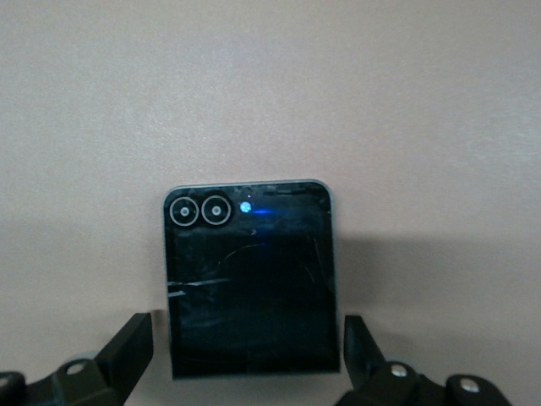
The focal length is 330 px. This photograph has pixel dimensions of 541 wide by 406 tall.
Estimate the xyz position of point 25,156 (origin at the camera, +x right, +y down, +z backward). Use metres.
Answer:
(-0.115, -0.022, -0.151)

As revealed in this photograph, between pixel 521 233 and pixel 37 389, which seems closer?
pixel 37 389

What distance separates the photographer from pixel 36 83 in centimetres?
15.0

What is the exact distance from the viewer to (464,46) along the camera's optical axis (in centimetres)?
14.7

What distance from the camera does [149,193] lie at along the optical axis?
15.0 centimetres

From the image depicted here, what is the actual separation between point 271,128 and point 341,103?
3.3cm

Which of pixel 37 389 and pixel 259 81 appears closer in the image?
pixel 37 389

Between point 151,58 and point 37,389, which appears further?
point 151,58

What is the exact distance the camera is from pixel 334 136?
0.15 m

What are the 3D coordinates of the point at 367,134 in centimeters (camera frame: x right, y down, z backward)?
(4.3, -3.2, -14.9)

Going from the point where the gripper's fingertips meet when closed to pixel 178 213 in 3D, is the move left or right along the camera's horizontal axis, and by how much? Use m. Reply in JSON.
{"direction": "left", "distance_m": 0.030}

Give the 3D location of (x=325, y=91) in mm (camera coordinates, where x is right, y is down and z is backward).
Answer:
(24, -51, -148)

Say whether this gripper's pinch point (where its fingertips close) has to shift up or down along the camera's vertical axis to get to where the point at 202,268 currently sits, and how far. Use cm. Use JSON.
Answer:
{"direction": "up", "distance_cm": 3.2}

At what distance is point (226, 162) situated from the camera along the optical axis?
150 millimetres

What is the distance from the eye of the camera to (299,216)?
14.2cm

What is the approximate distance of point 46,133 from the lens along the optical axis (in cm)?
15.0

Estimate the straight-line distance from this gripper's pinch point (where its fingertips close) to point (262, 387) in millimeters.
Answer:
29

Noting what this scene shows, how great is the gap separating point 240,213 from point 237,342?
5.6cm

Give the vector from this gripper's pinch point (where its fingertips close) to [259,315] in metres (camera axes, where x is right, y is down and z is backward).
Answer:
(0.005, -0.011, 0.021)

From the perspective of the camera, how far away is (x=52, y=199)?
0.15 m

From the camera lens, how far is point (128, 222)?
5.94 inches

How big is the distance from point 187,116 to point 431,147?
0.369 ft

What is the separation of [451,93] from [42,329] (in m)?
0.22

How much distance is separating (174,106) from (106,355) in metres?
0.10
